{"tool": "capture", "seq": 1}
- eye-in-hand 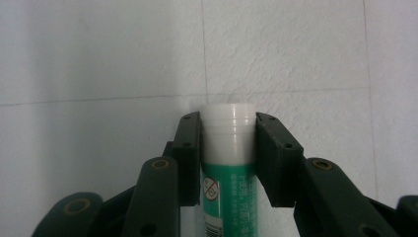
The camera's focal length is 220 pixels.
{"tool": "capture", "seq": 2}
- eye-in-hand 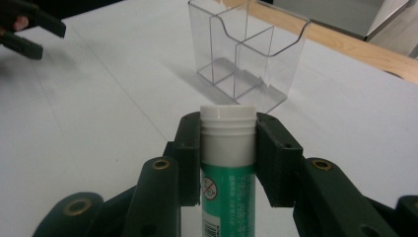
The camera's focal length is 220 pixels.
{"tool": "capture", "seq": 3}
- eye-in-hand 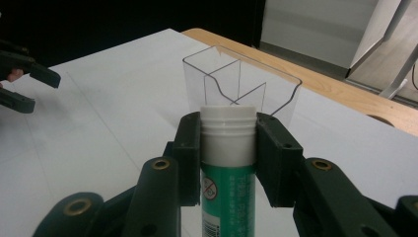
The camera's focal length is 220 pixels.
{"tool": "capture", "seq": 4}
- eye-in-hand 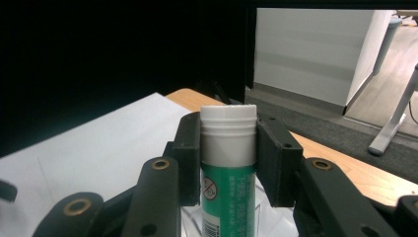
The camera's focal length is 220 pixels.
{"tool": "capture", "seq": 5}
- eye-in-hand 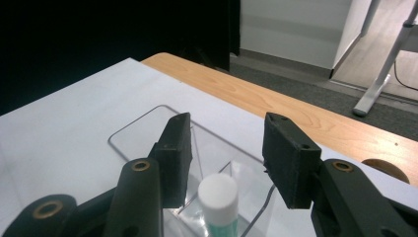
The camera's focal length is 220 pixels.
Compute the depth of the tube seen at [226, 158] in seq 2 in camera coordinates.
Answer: Around 8.9cm.
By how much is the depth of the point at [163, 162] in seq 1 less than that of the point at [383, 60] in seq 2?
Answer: 28.2cm.
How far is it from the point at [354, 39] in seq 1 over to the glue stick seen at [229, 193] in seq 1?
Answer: Around 11.1cm.
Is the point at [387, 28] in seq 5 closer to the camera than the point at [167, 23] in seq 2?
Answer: Nope.
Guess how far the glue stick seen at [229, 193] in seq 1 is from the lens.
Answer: Around 8.6cm.
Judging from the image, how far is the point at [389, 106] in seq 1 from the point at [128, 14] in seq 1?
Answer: Around 15.4cm.
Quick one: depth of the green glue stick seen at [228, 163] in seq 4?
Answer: Around 8.9cm.
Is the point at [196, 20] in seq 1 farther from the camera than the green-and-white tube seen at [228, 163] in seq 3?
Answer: Yep.
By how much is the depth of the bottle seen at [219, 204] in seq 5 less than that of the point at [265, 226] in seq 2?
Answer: 4.7cm.
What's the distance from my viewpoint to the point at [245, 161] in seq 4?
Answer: Around 9.1cm.
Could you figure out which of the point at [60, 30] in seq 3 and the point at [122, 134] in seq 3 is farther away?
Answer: The point at [60, 30] in seq 3.
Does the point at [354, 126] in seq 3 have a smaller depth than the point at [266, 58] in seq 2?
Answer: Nope.
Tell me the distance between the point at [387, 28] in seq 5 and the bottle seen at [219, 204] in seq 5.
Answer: Around 298.7cm.
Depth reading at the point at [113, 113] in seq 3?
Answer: Around 35.0cm.
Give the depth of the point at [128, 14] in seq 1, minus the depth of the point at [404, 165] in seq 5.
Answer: -15.3cm.
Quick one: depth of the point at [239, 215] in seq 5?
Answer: Around 22.0cm.
